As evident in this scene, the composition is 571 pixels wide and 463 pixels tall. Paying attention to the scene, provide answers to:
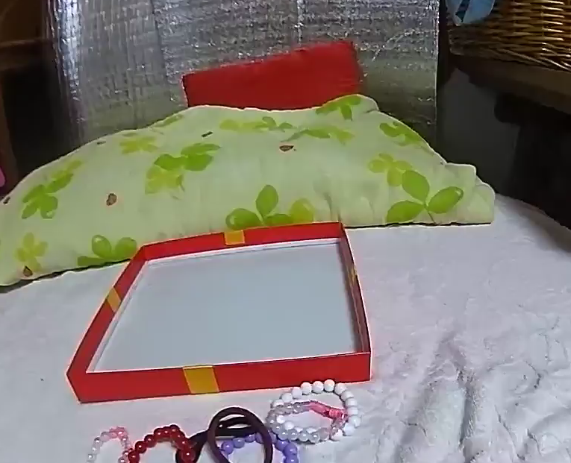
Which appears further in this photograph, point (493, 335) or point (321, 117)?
point (321, 117)

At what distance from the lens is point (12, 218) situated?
2.157 ft

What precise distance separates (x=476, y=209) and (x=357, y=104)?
0.379 meters

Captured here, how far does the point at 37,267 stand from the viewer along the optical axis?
628 millimetres

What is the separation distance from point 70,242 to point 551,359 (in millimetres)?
626

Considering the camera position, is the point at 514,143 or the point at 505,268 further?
the point at 514,143

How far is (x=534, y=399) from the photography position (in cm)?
31.0

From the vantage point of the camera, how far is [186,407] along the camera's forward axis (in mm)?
347

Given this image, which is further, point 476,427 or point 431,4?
point 431,4

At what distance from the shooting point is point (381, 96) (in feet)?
3.682

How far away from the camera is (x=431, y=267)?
52.9cm

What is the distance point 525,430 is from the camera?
11.06 inches

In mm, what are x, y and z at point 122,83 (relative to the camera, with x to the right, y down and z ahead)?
(-439, -424, 1146)

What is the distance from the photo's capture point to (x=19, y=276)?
2.073 ft

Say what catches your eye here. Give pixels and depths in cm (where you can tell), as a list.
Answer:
- pink-white bead bracelet (108, 456)
- white bead bracelet (315, 413)
- shallow red box (220, 378): 35.0 cm

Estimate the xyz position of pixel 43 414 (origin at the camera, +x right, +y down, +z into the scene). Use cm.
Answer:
(-23.3, 15.1, 36.2)

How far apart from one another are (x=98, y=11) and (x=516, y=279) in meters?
1.167

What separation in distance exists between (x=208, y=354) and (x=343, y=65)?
87.6cm
